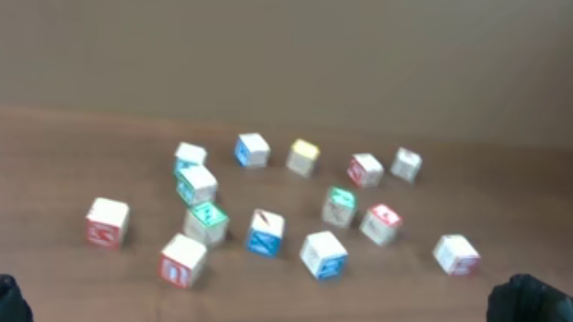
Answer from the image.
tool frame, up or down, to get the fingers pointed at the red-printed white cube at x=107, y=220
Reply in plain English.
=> To aim directly at the red-printed white cube at x=107, y=220, the end effector must shift, in its own frame, down.
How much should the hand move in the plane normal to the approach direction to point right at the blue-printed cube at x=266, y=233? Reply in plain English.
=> The sideways and vertical offset from the gripper's axis to the blue-printed cube at x=266, y=233 is 0.1 centimeters to the right and 23.7 centimeters down.
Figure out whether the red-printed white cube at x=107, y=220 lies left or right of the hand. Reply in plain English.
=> Compared with the jaws, the red-printed white cube at x=107, y=220 is off to the left.
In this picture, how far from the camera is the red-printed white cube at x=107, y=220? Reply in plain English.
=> In camera coordinates, the red-printed white cube at x=107, y=220 has a depth of 44.5 centimeters.
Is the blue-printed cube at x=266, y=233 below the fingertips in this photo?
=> No.
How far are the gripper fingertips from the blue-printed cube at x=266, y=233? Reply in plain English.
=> Distance from the fingertips to the blue-printed cube at x=266, y=233: 39.7 centimeters.
